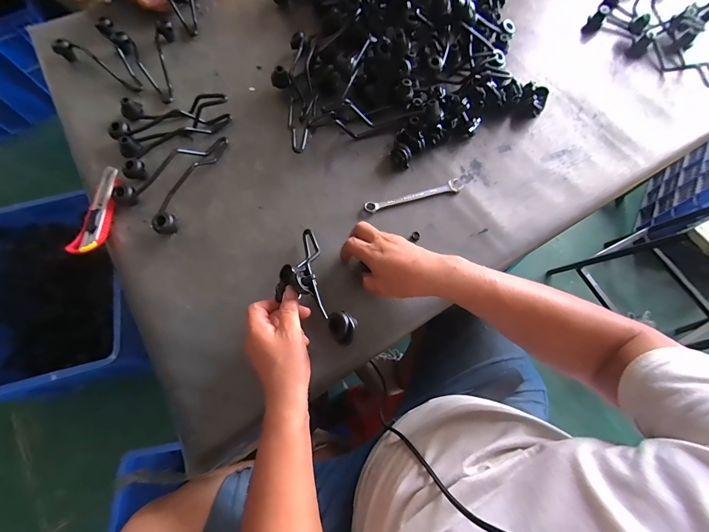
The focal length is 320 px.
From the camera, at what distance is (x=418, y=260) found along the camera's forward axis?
398 millimetres

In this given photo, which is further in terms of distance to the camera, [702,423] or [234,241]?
[234,241]

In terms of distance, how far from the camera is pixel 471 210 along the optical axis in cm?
52.3

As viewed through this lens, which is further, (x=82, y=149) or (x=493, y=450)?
(x=82, y=149)

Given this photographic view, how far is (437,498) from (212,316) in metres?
0.354

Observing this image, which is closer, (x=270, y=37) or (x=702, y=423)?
(x=702, y=423)

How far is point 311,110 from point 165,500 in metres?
0.636

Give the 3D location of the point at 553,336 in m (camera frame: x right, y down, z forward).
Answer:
(0.230, 0.082, 0.366)

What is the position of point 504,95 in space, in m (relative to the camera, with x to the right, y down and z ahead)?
(0.270, -0.309, 0.570)

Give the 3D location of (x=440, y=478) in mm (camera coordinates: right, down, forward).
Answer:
(88, 218, 324)

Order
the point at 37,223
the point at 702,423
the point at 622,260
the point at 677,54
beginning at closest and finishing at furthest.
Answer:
the point at 702,423 < the point at 677,54 < the point at 37,223 < the point at 622,260

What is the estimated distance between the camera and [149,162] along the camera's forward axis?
557 mm

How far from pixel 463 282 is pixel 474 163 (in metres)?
0.276

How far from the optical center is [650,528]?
7.92 inches

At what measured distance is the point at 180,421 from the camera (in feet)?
1.372

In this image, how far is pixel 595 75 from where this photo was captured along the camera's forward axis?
64.0cm

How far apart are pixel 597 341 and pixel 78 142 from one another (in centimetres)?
81.6

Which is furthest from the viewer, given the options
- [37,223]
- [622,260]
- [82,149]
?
[622,260]

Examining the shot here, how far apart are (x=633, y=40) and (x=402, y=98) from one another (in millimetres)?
507

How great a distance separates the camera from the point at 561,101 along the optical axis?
1.987 feet

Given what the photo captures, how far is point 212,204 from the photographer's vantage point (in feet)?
1.698

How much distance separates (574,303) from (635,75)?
57.4cm

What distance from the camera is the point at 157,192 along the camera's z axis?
1.747ft
